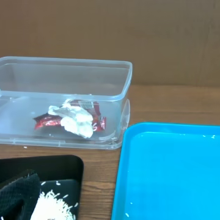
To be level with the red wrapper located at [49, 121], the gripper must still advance 23.2 cm.
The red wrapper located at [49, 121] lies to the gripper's left.
